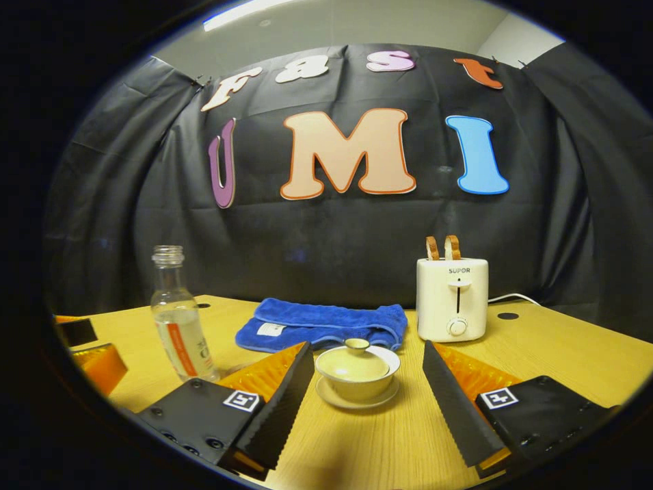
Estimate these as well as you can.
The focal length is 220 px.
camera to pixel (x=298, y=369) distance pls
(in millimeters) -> 112 mm
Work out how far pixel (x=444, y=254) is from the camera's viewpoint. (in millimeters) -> 498 mm
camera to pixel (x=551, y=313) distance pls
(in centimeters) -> 28 cm
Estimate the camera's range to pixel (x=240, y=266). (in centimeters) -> 68 cm
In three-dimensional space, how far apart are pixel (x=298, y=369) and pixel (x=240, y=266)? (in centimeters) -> 63 cm
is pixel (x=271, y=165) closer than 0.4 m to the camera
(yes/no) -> no
